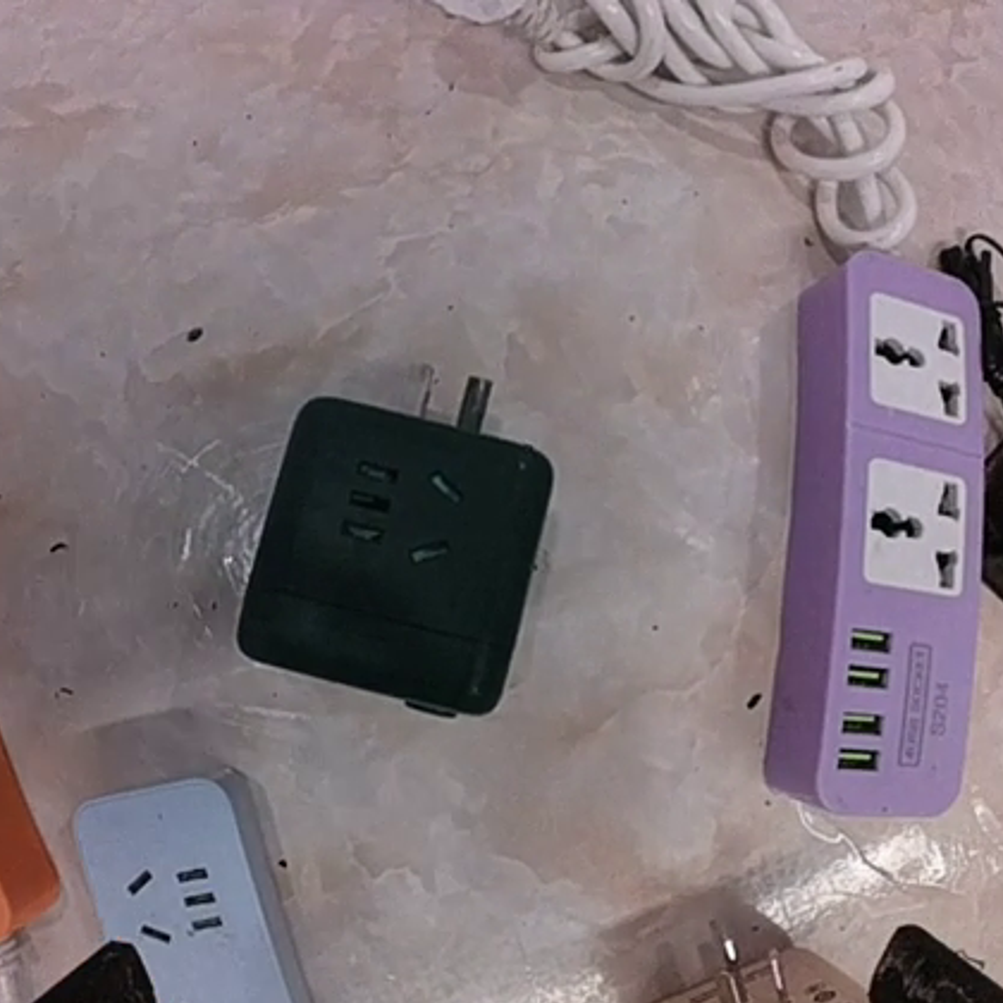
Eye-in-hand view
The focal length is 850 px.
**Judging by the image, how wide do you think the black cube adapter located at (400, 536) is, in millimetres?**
55 millimetres

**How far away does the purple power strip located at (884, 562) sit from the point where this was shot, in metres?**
0.208 metres

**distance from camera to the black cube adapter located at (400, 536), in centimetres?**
16.9 centimetres

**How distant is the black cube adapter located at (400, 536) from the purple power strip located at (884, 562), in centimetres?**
12.8 centimetres

